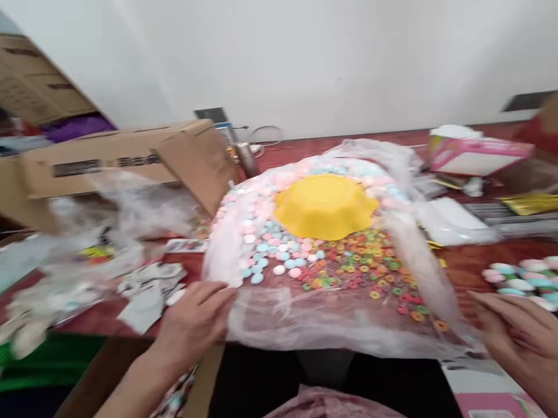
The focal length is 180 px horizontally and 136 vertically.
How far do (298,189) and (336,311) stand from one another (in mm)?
317

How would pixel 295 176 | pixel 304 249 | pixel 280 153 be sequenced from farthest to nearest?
pixel 280 153 → pixel 295 176 → pixel 304 249

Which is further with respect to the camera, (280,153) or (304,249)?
(280,153)

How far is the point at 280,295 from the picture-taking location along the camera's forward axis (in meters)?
0.359

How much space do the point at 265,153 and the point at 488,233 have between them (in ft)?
3.130

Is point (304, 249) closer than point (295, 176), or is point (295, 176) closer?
point (304, 249)

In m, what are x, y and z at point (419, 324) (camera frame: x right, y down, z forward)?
(0.240, 0.260, 0.286)

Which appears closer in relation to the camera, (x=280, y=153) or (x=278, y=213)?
(x=278, y=213)

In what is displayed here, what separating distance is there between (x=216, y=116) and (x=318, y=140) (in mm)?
626

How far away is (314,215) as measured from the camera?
38.8 centimetres

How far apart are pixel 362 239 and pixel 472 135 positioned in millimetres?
605

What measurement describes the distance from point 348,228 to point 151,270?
452mm

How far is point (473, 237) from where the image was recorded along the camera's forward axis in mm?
345

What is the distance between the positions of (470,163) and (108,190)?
1.159 meters

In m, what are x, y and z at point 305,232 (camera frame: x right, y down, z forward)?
(0.062, 0.070, 0.410)

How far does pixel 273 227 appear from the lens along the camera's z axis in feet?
1.511

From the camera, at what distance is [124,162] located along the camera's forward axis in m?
0.461

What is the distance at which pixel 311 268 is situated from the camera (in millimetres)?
401

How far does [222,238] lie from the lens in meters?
0.426

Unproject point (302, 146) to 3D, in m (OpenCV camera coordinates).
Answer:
(0.140, -0.487, 1.066)

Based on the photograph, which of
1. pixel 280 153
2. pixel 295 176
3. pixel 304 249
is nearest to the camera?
pixel 304 249

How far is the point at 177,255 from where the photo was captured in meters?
0.518

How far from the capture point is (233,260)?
0.389m
